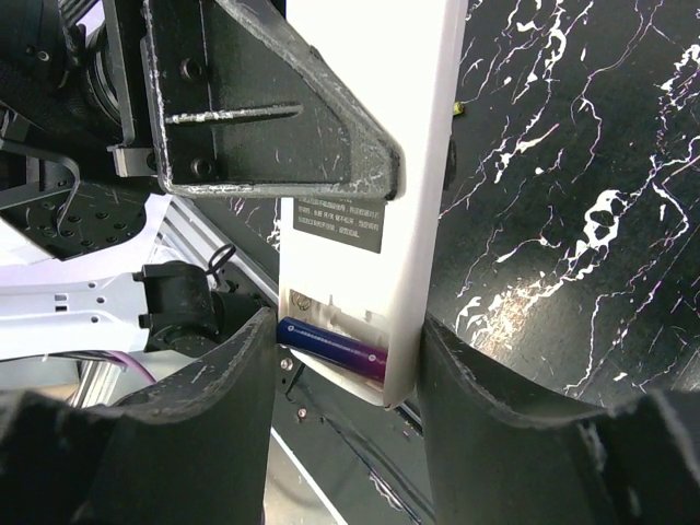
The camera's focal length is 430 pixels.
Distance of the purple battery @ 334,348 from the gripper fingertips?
0.017 meters
